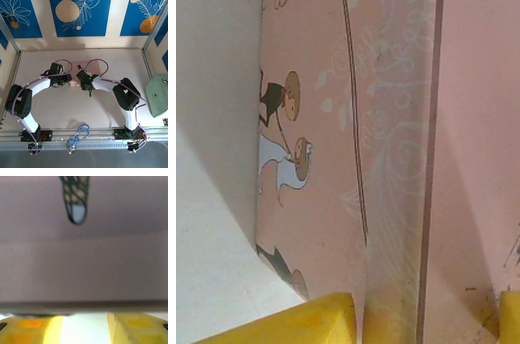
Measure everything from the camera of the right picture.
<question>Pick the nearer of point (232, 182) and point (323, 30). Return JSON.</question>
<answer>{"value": "point (323, 30)"}</answer>
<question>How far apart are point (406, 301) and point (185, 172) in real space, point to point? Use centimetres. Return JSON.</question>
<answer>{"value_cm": 8.7}</answer>
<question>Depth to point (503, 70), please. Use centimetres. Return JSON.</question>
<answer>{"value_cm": 8.0}</answer>
